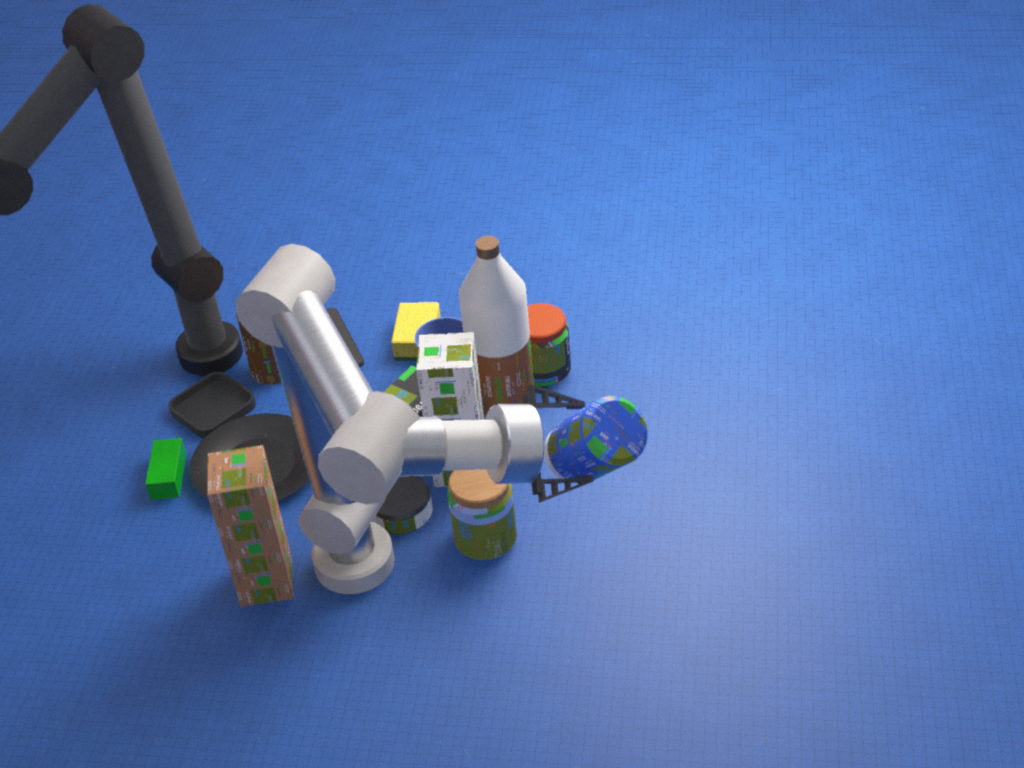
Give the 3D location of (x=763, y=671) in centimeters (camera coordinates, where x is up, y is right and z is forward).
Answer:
(-33.9, 29.6, 179.4)

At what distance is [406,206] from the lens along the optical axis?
100.27 inches

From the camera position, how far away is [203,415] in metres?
2.193

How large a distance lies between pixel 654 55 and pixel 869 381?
3.151ft

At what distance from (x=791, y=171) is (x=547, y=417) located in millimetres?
703

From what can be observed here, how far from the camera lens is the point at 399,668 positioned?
183.6cm

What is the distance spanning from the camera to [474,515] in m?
1.891

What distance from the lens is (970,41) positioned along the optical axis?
2.805 meters

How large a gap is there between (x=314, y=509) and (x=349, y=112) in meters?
1.141

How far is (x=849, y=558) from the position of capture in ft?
6.272

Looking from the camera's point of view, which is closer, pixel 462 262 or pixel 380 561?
pixel 380 561

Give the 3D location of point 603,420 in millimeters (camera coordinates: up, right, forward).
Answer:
(-38, 95, 1576)

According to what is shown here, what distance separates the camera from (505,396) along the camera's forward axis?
6.747 ft

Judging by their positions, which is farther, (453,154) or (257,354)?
(453,154)

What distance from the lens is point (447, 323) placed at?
2198 millimetres

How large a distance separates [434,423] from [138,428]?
784mm

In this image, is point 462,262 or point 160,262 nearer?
point 160,262

